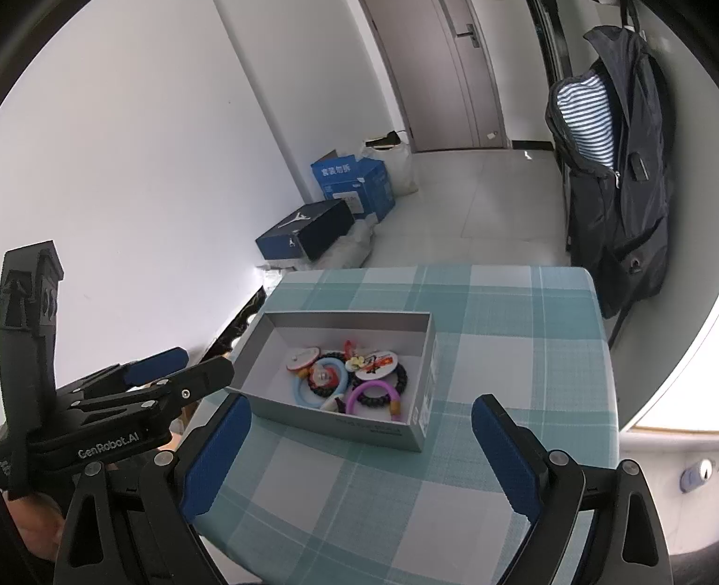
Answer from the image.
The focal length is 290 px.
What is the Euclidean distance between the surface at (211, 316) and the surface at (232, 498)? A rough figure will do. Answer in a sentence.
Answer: That's roughly 93 cm.
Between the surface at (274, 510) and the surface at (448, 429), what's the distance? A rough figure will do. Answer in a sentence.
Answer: I'd say 17 cm.
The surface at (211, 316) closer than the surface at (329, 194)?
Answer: yes
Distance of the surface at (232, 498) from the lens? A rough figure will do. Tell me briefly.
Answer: 21 cm.
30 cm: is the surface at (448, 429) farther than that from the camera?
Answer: no
